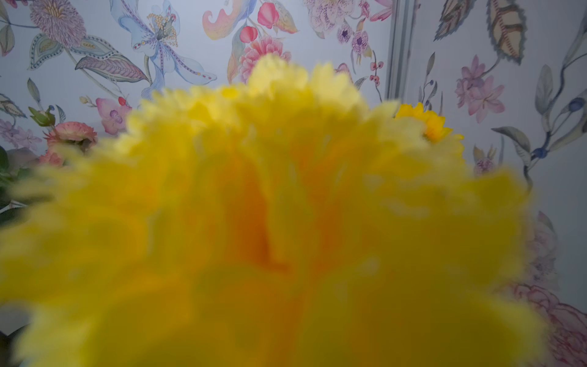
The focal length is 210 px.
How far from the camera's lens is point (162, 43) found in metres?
0.465

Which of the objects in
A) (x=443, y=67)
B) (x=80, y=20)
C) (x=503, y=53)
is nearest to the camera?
(x=503, y=53)

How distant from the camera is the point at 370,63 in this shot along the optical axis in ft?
1.675

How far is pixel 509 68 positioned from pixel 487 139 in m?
0.093

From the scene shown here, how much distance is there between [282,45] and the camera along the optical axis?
1.583ft

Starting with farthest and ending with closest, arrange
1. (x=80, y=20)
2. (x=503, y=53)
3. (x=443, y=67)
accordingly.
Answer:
1. (x=80, y=20)
2. (x=443, y=67)
3. (x=503, y=53)

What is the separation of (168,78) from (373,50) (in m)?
0.500

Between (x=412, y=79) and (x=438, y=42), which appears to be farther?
(x=412, y=79)

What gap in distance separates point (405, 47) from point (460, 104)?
7.75 inches

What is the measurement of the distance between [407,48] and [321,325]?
0.590 metres

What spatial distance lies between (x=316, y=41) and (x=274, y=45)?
100 mm

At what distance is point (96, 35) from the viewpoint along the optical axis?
452 millimetres

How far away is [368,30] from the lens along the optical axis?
48.0 cm

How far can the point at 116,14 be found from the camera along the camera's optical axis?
43.7 cm

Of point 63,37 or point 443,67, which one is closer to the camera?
point 443,67

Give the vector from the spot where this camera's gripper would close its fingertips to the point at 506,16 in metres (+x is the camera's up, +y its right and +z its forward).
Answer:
(0.250, 0.294, 0.179)

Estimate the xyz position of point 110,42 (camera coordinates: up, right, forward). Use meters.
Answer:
(0.277, -0.396, 0.458)

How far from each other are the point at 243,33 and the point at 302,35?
0.442ft

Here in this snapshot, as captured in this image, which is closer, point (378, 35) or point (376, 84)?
point (378, 35)

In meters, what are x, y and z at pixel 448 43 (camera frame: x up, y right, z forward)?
(0.223, 0.292, 0.370)

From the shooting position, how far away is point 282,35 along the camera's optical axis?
18.61 inches

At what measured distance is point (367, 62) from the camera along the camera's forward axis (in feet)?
1.671

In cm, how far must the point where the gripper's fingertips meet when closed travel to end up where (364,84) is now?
55.1

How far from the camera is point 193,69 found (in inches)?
19.33

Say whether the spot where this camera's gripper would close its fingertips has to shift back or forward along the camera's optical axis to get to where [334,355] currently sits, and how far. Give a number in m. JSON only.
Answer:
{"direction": "back", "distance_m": 0.051}

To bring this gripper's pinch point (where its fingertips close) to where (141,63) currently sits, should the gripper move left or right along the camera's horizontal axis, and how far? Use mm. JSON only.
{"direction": "left", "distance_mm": 341}

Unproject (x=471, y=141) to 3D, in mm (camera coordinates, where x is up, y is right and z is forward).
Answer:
(54, 314, 347)
